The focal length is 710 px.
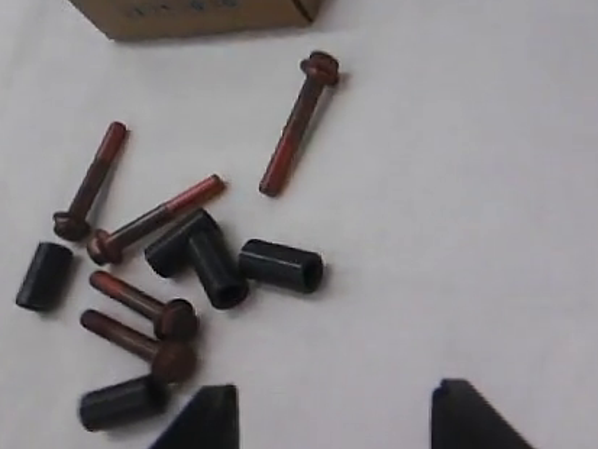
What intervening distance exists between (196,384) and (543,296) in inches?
5.53

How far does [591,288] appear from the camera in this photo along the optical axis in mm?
243

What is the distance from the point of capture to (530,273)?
254mm

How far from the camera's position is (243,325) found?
29.5 centimetres

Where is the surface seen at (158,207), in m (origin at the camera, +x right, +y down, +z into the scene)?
(-0.066, -0.008, 0.338)

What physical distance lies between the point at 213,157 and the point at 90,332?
98 millimetres

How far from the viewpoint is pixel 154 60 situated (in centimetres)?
39.6

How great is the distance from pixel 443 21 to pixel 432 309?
138 mm

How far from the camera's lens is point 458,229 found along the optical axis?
0.273m

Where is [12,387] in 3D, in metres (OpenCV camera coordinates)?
(-0.129, 0.074, 0.332)

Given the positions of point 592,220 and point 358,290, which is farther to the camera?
point 358,290

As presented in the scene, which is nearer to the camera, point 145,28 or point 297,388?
point 297,388

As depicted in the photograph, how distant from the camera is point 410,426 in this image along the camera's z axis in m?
0.248

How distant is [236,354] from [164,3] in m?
0.189

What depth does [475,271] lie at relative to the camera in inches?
10.35

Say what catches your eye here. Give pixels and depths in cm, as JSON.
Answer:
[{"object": "box", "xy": [167, 5], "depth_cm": 37.2}]

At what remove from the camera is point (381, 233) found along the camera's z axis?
0.287m

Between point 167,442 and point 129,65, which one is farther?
point 129,65
